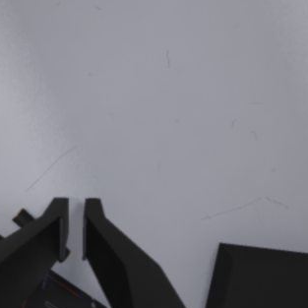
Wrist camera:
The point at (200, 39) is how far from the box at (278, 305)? 17.4 centimeters
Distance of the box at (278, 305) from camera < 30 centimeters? yes
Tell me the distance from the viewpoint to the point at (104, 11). 16.5 centimeters
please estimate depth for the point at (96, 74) 17.0 centimeters
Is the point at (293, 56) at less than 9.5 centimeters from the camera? no
